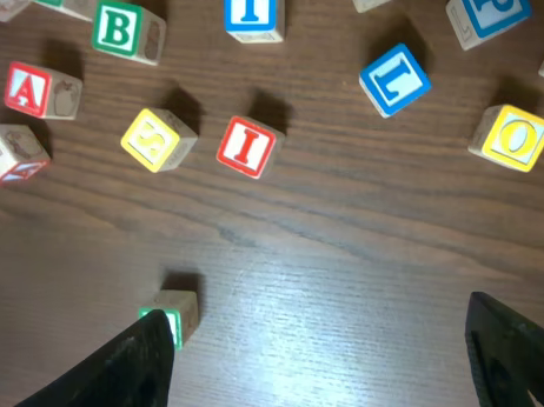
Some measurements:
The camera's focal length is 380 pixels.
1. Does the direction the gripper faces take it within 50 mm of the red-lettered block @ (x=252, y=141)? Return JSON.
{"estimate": true}
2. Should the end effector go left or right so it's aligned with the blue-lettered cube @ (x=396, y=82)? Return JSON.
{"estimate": "right"}
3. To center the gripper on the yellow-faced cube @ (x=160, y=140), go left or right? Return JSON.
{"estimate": "left"}
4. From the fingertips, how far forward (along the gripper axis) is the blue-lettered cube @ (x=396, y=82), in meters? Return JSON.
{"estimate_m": 0.150}
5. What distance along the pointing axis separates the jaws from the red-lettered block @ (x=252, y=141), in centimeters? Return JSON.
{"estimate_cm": 15.1}
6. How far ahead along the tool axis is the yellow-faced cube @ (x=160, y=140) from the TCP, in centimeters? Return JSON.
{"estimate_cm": 15.7}
